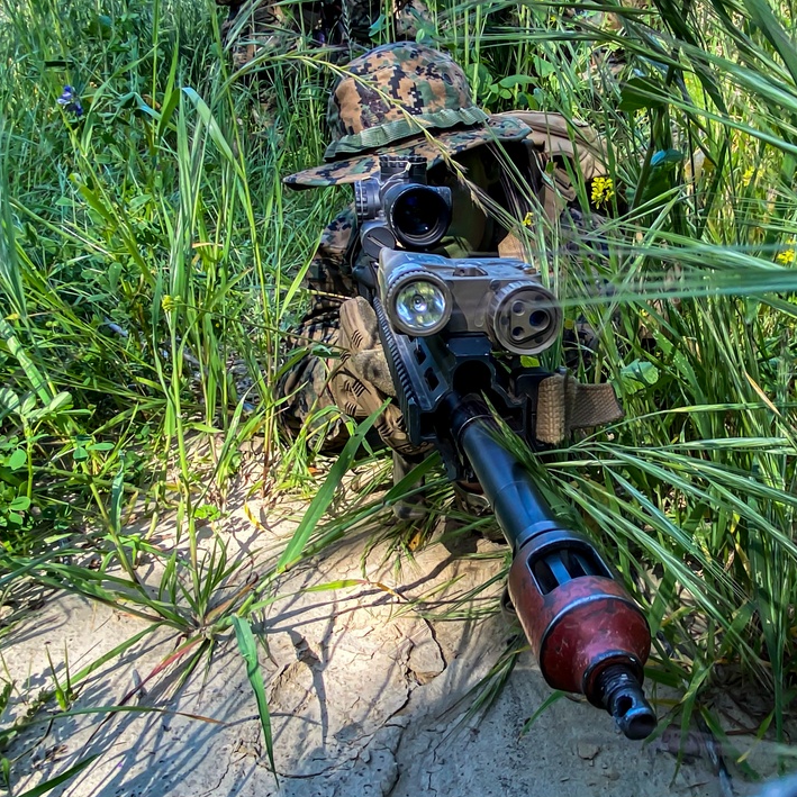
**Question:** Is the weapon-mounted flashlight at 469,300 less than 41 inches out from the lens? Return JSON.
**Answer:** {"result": true}

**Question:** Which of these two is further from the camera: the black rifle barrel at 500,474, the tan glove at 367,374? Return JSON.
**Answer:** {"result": "tan glove"}

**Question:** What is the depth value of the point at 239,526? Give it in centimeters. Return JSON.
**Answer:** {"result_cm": 69.5}

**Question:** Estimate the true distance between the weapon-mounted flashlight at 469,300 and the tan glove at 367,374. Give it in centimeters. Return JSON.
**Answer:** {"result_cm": 18.1}

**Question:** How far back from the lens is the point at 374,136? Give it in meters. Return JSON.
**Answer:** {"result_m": 0.770}

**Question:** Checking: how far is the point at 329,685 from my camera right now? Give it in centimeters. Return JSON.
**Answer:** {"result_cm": 58.3}

